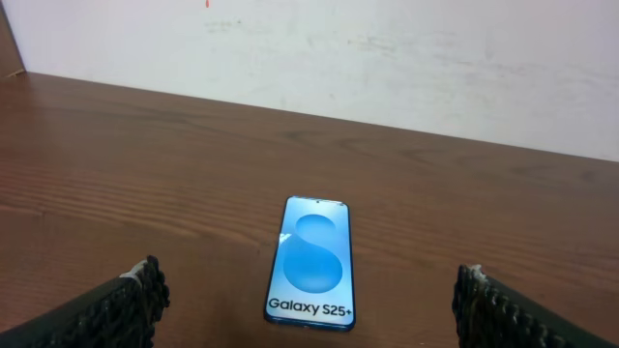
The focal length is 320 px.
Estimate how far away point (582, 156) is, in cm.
63.5
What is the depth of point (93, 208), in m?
0.33
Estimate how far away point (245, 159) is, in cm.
44.4
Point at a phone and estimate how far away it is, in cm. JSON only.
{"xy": [310, 293], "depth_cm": 26.7}
